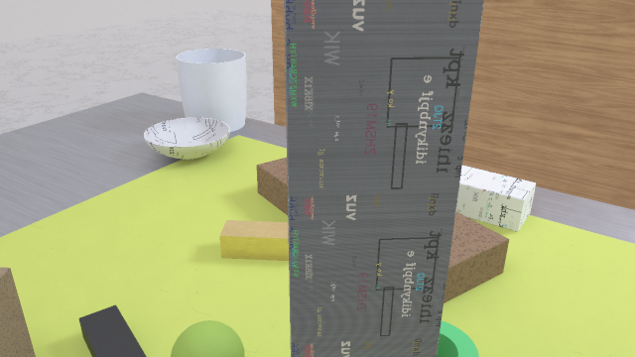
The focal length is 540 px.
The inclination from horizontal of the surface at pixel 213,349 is 37°.
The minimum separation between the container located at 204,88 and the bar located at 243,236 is 0.251 m.
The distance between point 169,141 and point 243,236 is 0.252 m.
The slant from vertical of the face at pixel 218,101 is 3°.
